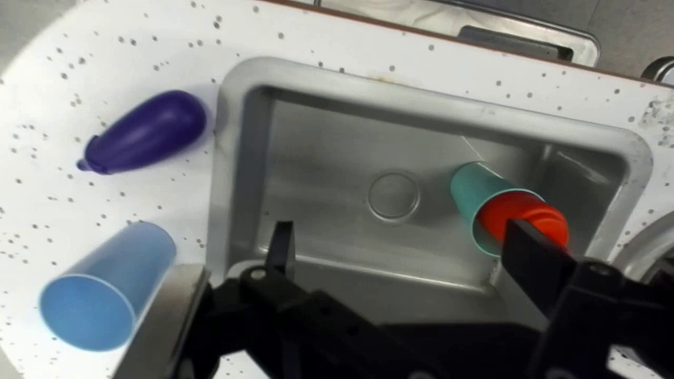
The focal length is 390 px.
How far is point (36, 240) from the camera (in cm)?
25.6
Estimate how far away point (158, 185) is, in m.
0.238
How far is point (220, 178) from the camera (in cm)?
23.4
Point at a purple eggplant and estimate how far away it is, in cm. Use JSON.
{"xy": [162, 125], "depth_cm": 20.1}
